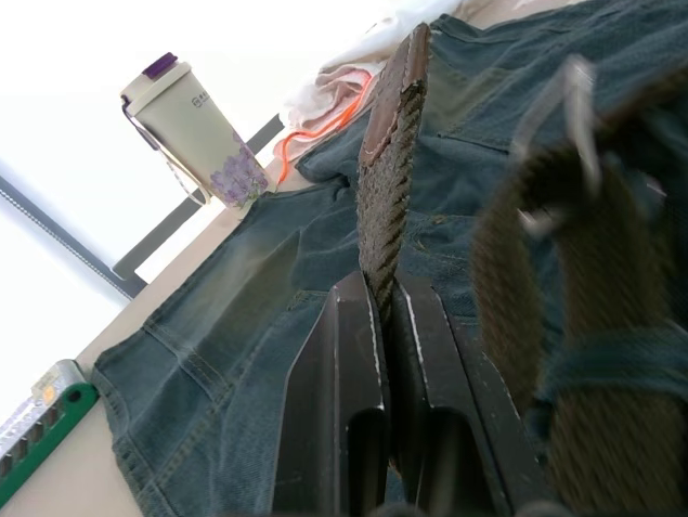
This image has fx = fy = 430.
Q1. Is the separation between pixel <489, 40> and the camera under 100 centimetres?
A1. yes

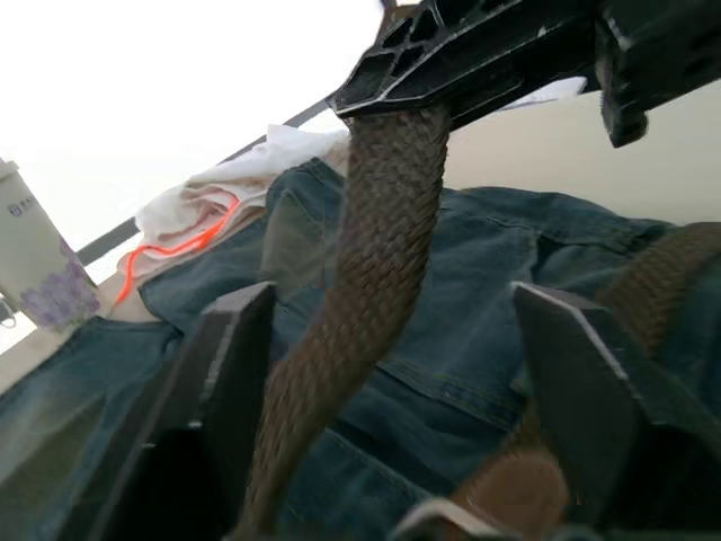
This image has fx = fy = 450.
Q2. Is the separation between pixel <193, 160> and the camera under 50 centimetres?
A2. no

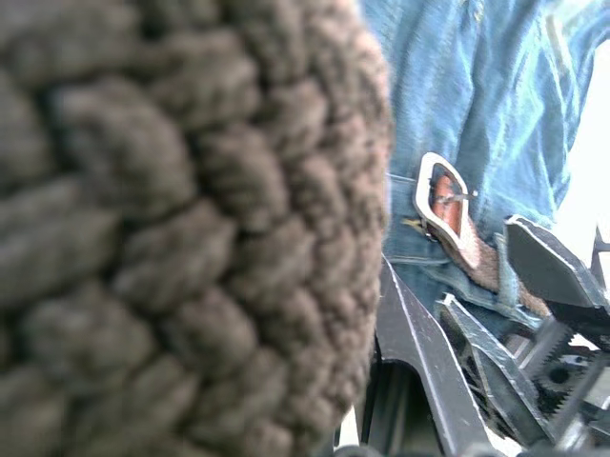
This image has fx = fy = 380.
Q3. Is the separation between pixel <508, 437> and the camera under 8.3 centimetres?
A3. no

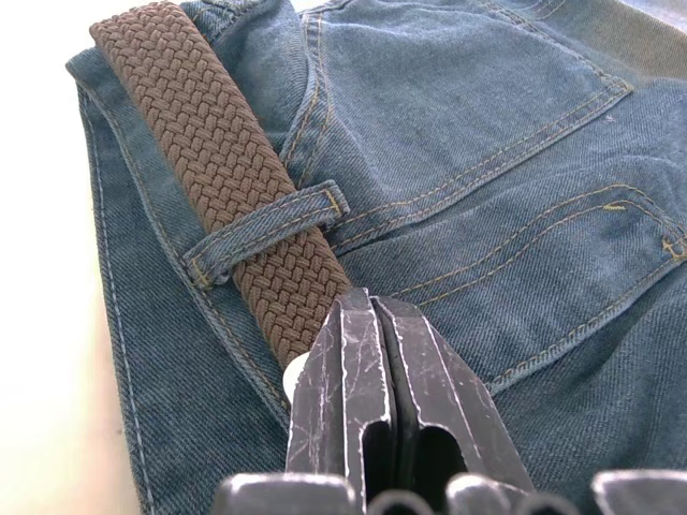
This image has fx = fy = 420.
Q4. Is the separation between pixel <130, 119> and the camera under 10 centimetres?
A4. no

